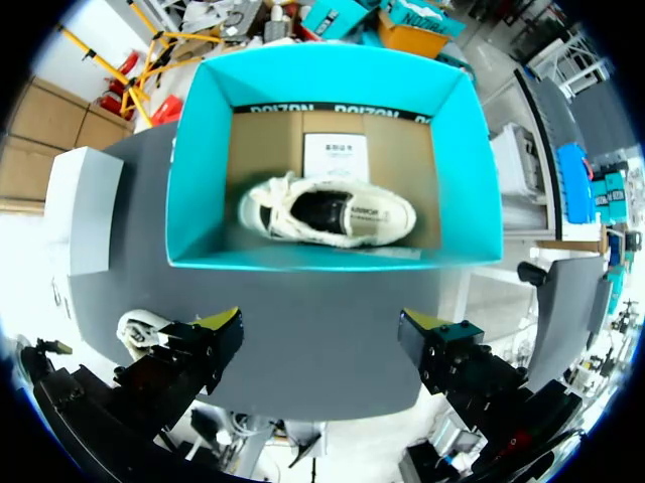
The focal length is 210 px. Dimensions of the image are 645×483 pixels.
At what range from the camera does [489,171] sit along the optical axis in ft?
0.684

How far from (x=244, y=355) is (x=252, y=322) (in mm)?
80

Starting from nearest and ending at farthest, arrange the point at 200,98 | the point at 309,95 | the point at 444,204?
1. the point at 200,98
2. the point at 309,95
3. the point at 444,204

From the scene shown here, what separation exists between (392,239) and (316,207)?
0.381 feet

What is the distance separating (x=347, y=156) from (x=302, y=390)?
1.497ft

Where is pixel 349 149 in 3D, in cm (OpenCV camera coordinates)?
(4.6, -15.5, 34.5)

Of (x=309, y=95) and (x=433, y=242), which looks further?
(x=433, y=242)

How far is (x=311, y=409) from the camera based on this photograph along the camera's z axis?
13.84 inches

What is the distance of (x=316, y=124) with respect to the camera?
342mm

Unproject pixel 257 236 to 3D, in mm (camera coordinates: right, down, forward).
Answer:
(-106, -3, 338)

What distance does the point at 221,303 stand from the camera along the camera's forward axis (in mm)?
347

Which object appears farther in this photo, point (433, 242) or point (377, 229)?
point (433, 242)

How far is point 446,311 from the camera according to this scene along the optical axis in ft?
1.167

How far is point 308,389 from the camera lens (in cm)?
35.1

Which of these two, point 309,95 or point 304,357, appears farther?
point 304,357

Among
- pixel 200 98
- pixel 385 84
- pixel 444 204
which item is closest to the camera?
pixel 200 98

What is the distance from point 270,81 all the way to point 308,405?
1.995 feet

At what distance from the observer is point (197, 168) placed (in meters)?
0.243

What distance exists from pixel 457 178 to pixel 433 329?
30.2 cm

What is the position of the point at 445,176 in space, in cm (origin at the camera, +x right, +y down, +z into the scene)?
(21.5, -10.9, 31.6)

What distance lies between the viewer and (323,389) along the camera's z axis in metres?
0.351

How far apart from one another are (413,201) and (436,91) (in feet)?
0.669

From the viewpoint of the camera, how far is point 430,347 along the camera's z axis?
7.3 cm
